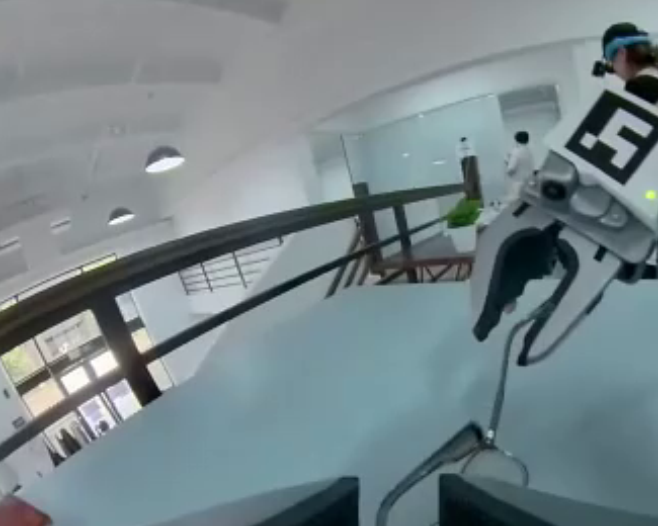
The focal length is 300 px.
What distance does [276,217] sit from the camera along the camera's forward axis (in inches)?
42.78

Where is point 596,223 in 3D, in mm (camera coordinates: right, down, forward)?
(174, -36, 158)

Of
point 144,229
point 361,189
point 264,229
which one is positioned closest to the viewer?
point 264,229

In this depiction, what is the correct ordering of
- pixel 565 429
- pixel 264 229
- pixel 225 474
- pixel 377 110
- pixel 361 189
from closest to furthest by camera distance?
1. pixel 565 429
2. pixel 225 474
3. pixel 264 229
4. pixel 361 189
5. pixel 377 110

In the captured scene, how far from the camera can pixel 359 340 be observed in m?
0.530

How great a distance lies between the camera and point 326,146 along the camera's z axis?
5331mm

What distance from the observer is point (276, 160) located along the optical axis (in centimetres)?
488.7

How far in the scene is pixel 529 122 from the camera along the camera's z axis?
4.257 metres

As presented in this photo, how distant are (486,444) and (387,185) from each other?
220.60 inches

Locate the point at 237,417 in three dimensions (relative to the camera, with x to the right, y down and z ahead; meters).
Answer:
(-0.133, 0.204, 0.387)

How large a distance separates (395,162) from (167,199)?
4481 mm

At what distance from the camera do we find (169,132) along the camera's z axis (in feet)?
18.129

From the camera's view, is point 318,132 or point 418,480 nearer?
point 418,480

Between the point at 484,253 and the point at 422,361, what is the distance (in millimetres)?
226

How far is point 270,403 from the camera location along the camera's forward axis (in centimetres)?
40.1

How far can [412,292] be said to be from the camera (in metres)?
0.735

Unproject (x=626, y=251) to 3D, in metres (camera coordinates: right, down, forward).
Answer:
(0.186, -0.018, 0.140)

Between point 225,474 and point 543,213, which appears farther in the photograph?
point 225,474

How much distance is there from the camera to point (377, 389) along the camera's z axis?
35.7 cm

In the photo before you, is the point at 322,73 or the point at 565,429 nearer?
the point at 565,429

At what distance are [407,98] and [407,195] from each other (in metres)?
3.371

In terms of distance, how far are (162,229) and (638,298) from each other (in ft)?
22.887

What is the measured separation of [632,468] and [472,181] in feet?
10.802
